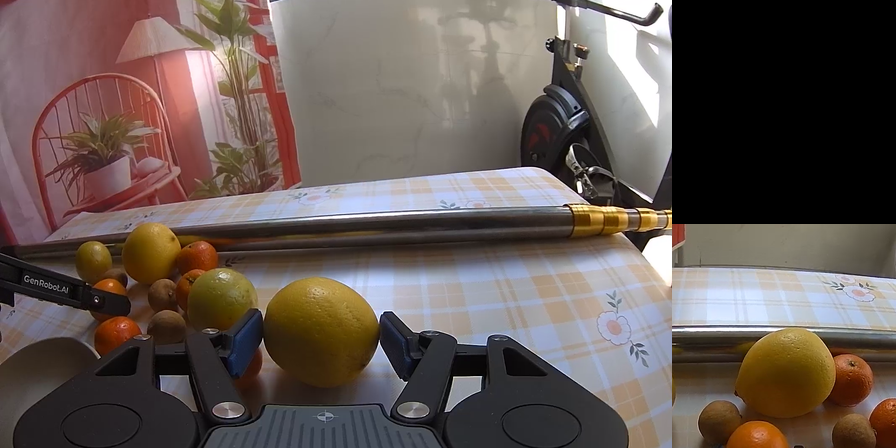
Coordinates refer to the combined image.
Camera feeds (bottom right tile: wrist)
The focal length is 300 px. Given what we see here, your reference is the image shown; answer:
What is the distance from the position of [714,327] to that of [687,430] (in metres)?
0.076

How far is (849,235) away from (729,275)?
1187mm

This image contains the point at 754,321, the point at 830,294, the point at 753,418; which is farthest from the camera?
the point at 830,294

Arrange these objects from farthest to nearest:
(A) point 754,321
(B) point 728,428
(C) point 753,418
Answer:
(A) point 754,321
(C) point 753,418
(B) point 728,428

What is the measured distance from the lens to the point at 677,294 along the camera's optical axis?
0.297m

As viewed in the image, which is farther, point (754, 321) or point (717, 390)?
point (754, 321)

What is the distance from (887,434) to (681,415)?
0.136 meters

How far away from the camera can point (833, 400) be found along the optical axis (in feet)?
0.697

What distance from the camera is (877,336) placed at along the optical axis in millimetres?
245

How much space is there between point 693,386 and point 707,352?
26 millimetres

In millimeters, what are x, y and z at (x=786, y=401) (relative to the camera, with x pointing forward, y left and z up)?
(180, -2, -39)

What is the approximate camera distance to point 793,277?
0.364 m

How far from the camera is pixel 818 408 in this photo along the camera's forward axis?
213mm

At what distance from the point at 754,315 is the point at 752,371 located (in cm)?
11.6

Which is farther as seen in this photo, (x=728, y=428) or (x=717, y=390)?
(x=717, y=390)

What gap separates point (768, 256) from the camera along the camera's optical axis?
1368 mm

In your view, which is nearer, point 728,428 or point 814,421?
point 728,428

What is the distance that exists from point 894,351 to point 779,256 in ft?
3.943

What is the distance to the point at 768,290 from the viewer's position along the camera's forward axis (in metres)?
0.330

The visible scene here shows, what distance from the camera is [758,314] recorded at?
0.289m

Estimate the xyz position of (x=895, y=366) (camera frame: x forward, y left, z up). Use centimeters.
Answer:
(26.3, -10.1, -2.5)

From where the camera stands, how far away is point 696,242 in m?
1.229

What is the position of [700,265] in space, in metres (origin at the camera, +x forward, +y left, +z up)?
(1.293, 0.360, 0.318)
